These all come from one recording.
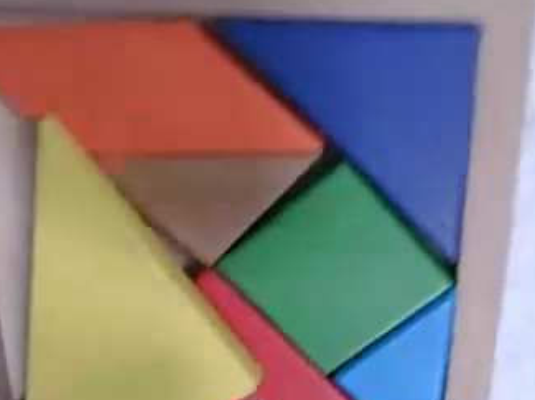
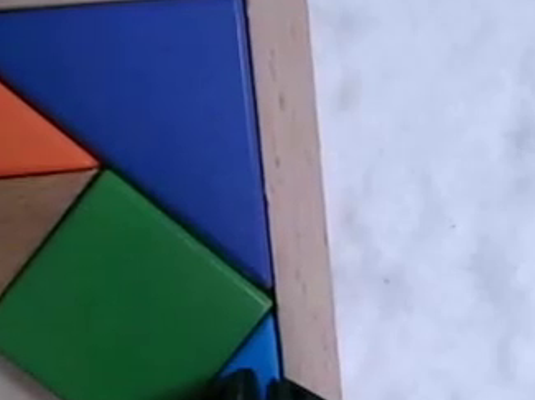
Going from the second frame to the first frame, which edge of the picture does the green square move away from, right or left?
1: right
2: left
2

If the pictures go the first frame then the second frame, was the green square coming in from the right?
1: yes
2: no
1

